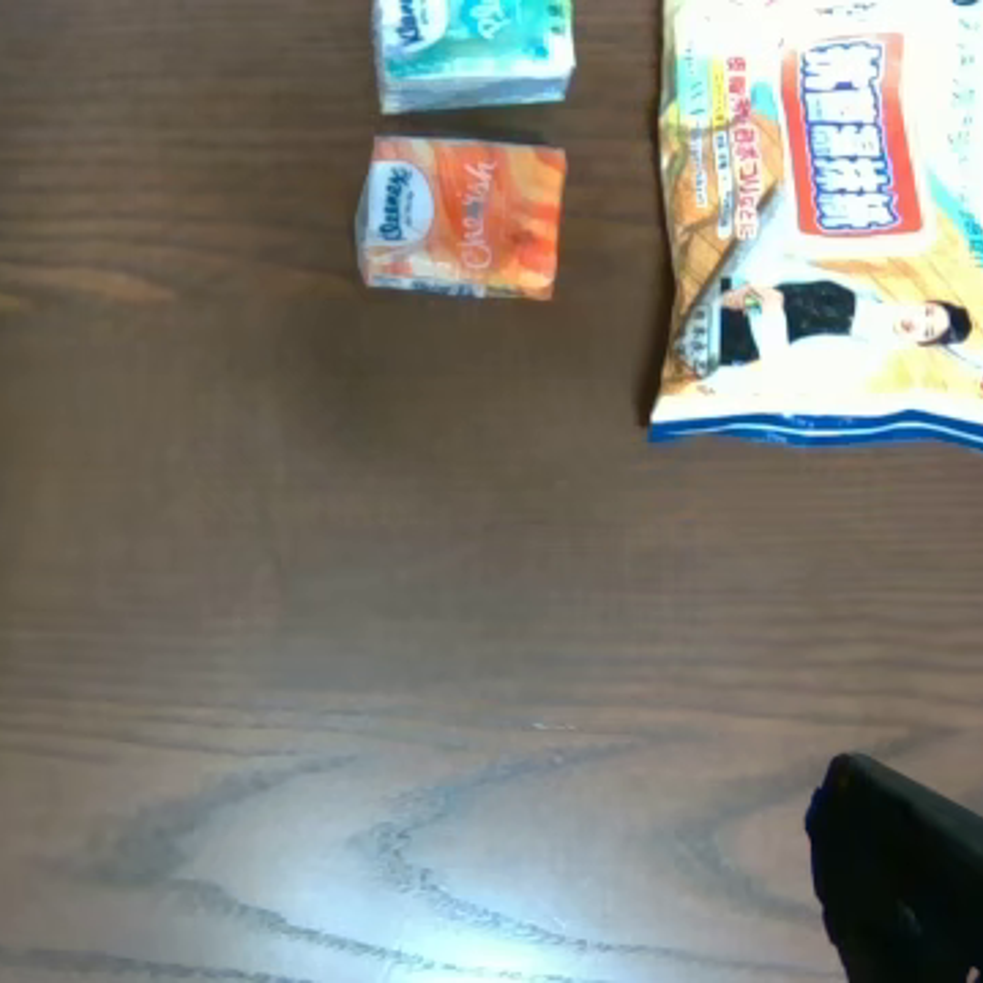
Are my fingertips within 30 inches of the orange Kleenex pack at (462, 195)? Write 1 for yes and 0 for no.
1
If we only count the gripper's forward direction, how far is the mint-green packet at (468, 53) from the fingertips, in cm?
Estimated 30 centimeters.
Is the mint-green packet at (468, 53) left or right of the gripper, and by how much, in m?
0.03 meters right to line up with the mint-green packet at (468, 53).
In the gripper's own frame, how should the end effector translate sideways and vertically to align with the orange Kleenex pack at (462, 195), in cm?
The sideways and vertical offset from the gripper's axis to the orange Kleenex pack at (462, 195) is 3 centimeters right and 3 centimeters up.
